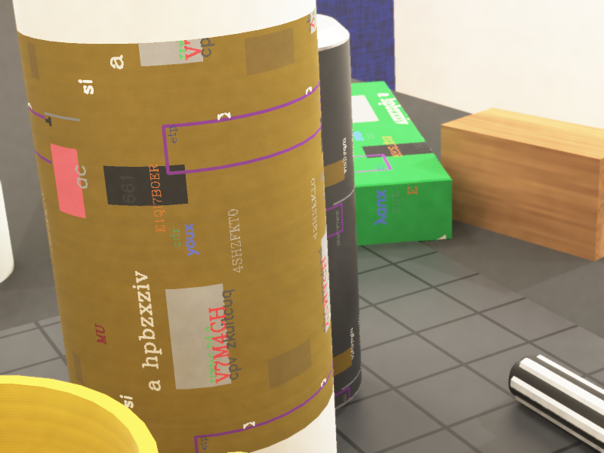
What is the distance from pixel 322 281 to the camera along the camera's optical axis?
0.285m

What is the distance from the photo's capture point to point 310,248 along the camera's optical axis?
0.900 feet

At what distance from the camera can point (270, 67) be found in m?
0.248

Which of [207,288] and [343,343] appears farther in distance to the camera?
[343,343]

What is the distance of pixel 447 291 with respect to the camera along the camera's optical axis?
45.8cm

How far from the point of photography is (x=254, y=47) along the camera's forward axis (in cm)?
24.3

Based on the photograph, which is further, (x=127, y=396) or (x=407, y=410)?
(x=407, y=410)

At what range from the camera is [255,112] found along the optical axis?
0.248 metres

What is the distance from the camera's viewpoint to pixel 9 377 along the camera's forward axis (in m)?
0.201

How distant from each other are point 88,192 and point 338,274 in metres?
0.117

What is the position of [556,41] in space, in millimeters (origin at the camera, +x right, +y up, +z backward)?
(653, 475, -2703)

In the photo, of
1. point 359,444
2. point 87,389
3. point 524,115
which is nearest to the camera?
point 87,389

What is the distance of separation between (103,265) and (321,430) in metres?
0.081

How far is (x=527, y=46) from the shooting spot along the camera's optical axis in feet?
8.999

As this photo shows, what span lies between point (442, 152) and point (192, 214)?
302mm

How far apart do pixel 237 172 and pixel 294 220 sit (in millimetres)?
23

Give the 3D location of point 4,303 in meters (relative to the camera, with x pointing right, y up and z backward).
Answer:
(-0.134, -0.035, -0.472)
